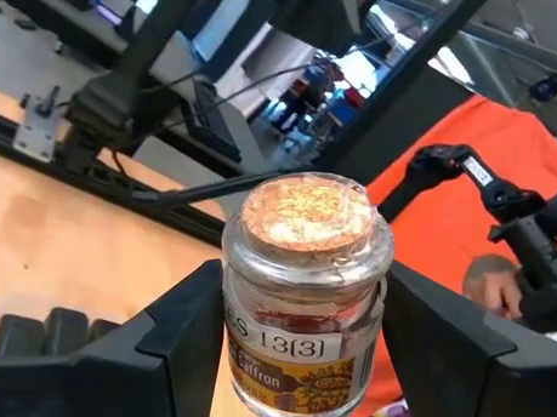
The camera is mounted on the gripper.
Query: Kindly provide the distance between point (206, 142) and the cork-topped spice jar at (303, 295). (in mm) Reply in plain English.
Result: It comes to 927 mm.
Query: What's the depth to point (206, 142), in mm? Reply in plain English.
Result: 967 mm, roughly.
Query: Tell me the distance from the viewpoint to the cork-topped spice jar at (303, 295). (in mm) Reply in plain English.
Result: 76 mm or so.
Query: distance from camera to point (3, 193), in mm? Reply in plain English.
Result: Its depth is about 481 mm.
